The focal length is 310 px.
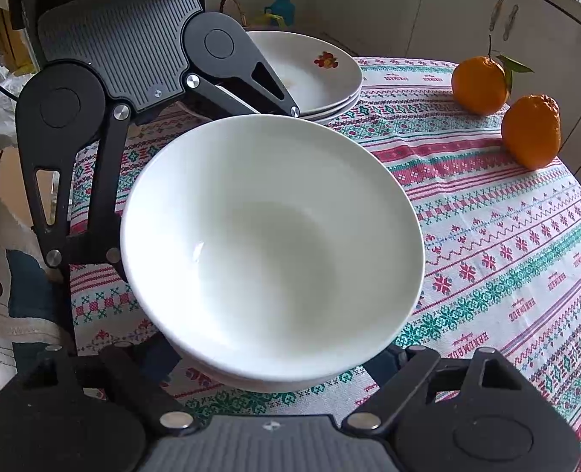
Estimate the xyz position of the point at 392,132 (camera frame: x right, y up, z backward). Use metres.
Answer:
(0.102, 0.104, -0.295)

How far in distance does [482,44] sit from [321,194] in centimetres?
111.6

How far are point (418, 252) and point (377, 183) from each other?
0.117 feet

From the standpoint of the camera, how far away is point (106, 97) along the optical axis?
113mm

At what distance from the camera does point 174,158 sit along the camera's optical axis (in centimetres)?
11.2

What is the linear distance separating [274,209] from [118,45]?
0.349 feet

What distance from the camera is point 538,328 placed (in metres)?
0.194

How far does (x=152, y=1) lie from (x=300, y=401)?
22.1 centimetres

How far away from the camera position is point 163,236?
0.365ft

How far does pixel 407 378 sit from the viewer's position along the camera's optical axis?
75 mm

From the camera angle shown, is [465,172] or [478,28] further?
[478,28]

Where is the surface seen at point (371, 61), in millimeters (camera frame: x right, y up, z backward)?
(118, 249, -395)

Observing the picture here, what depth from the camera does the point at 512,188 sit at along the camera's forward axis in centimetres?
27.8

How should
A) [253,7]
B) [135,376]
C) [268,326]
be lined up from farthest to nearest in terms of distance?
[253,7]
[268,326]
[135,376]

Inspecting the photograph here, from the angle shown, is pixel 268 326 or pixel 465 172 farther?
pixel 465 172

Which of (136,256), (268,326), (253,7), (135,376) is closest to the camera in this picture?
(135,376)

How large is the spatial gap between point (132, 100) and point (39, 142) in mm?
45

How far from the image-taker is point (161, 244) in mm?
110

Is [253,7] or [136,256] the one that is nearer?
[136,256]

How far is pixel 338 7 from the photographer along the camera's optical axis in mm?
1350

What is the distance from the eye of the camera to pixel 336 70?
302mm

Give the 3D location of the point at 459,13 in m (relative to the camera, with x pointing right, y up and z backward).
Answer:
(0.608, 0.796, -0.800)
